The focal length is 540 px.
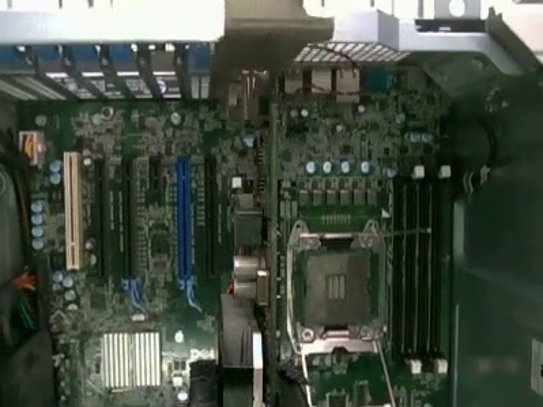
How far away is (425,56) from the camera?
0.34 meters

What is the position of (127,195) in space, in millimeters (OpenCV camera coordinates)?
(-107, -6, 390)

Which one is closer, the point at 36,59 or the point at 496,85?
the point at 36,59

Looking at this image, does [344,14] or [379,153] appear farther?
[379,153]

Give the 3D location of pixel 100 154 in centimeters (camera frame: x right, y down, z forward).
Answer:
(-12.8, -3.7, 39.1)

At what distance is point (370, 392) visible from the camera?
0.42 meters

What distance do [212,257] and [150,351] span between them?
0.282 feet

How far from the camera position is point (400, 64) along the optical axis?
379mm

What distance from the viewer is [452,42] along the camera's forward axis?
0.28m

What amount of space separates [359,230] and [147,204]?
16.3 centimetres

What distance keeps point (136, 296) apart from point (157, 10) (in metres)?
0.22

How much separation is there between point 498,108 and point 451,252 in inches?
4.71

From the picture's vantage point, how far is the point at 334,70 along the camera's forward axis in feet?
1.25

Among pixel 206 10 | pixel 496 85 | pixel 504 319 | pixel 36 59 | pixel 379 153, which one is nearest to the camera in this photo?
pixel 206 10

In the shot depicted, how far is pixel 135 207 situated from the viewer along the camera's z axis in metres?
0.40

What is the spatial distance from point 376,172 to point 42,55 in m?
0.25

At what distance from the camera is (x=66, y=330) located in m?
0.39

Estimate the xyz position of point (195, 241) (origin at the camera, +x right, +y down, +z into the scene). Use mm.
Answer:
(-58, 29, 401)

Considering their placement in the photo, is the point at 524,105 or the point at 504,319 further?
the point at 504,319

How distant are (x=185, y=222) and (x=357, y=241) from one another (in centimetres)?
13.1

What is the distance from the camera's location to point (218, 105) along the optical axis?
403mm

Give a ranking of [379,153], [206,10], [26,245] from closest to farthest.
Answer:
1. [206,10]
2. [26,245]
3. [379,153]

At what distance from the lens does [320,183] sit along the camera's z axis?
16.28 inches
